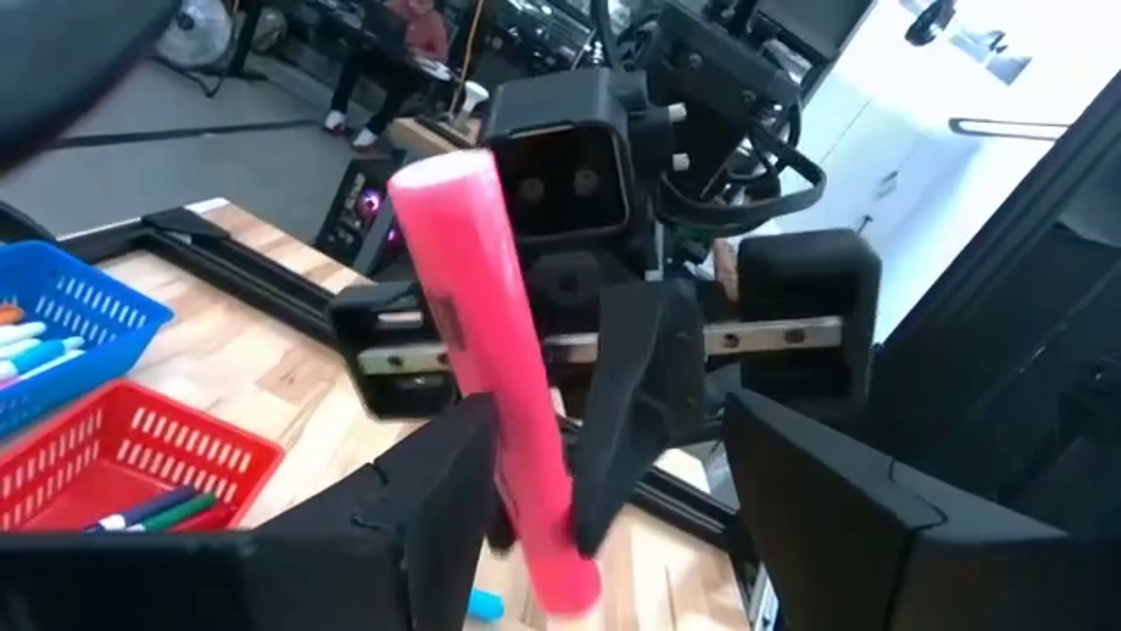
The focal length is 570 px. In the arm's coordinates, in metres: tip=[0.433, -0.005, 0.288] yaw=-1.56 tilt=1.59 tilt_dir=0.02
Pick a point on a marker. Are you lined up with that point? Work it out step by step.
Marker: at (500, 351)
Spot straight below the gripper: below the picture
Gap right in the picture ≈ -0.026 m
Gap up in the picture ≈ 0.001 m
Picture right, in the arm's axes = (cos(yaw), sin(yaw)) = (cos(-1.56), sin(-1.56)) = (0.011, -1.000)
Picture up, in the arm's axes = (-sin(yaw), cos(yaw)) = (1.000, 0.011)
Move = gap right * picture right + gap up * picture up = -0.026 * (0.011, -1.000) + 0.001 * (1.000, 0.011) = (0.001, 0.026) m
Goal = tip + move = (0.433, -0.005) + (0.001, 0.026) = (0.434, 0.021) m
Length of the move = sqrt(0.001^2 + 0.026^2) = 0.026 m
Lined up (within 0.02 m)? 0.026 >= 0.02, so no
